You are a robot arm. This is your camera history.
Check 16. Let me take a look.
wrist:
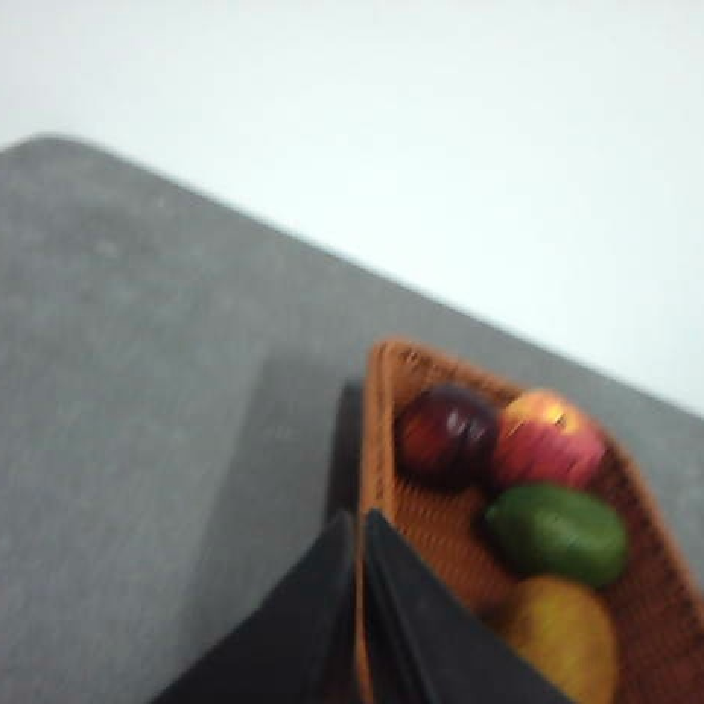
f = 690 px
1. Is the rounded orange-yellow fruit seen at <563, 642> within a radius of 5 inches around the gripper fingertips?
no
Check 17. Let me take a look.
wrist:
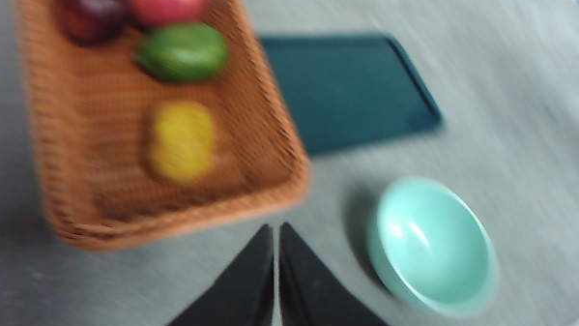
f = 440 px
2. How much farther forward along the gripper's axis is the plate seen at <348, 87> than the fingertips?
Around 16.1 inches to go.
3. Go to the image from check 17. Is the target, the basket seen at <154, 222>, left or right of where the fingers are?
Left, as far as I can tell.
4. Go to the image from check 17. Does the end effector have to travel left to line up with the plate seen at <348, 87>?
no
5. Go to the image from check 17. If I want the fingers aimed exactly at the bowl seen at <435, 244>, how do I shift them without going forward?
6.3 inches right and 7.6 inches down.
